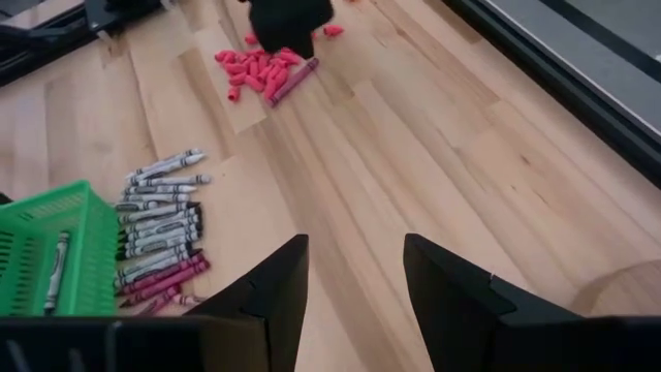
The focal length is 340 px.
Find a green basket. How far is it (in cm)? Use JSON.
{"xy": [67, 210], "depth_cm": 33.8}
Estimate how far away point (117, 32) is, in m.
0.513
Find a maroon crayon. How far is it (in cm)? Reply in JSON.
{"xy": [148, 292], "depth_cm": 31.0}
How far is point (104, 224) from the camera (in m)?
0.329
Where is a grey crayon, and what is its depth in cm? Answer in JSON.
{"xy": [63, 241], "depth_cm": 35.1}
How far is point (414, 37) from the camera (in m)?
0.390
